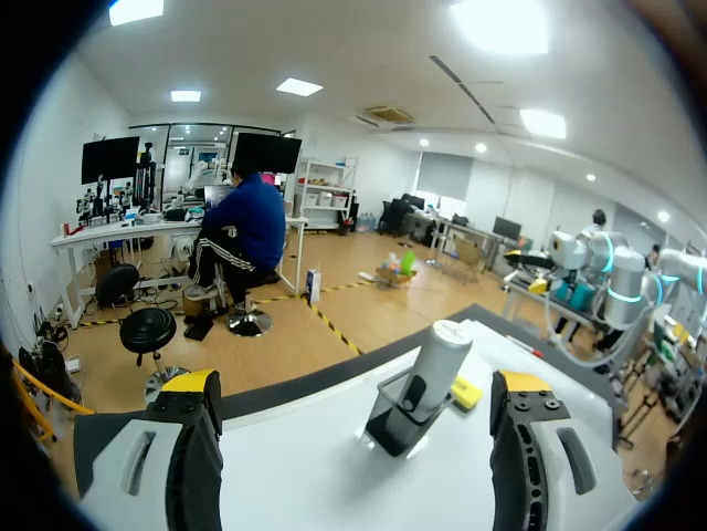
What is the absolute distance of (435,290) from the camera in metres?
3.005

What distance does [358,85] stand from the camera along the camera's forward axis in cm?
251.3

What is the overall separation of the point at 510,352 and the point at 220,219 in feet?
4.996

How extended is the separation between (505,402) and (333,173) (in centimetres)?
509.8

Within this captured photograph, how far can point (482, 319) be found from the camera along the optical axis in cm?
68.5

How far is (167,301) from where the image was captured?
1568mm

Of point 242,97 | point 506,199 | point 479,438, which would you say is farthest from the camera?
point 506,199

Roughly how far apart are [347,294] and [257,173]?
1508 millimetres

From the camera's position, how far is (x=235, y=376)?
1.153 metres

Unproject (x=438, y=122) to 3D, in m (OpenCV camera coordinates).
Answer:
(1.409, -2.712, 3.380)

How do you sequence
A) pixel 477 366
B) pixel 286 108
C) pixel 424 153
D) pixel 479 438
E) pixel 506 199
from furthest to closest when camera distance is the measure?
pixel 424 153, pixel 506 199, pixel 286 108, pixel 477 366, pixel 479 438

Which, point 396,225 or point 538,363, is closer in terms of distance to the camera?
point 538,363

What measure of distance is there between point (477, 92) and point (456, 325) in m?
3.067

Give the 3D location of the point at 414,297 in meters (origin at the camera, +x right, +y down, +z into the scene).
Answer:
(0.656, 0.273, 2.703)

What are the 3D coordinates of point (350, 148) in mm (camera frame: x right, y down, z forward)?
(-188, -2767, 4660)

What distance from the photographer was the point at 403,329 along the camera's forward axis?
6.605 ft

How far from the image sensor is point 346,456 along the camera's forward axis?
9.47 inches

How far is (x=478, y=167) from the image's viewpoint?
448.5 cm

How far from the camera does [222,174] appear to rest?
7.277 ft

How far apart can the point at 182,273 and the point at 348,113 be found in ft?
13.135

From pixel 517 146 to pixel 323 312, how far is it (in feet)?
13.345

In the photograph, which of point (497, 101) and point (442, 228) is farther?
point (442, 228)

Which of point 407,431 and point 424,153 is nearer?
point 407,431
